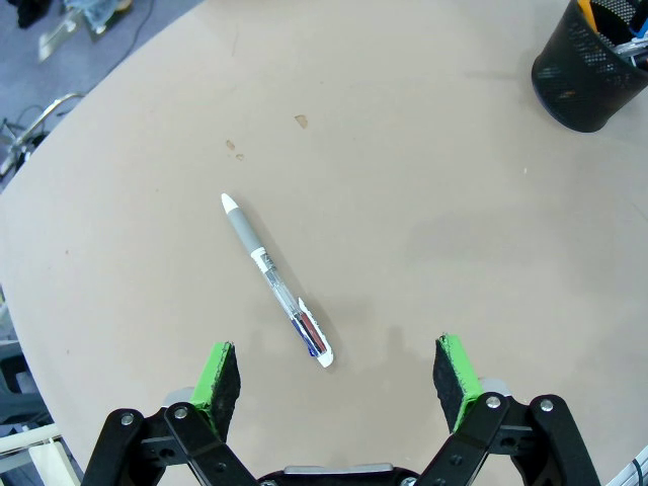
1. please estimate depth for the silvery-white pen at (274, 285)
24.3 centimeters
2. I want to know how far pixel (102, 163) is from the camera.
28.7 centimeters
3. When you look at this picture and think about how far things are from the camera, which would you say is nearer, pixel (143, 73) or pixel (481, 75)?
pixel (481, 75)
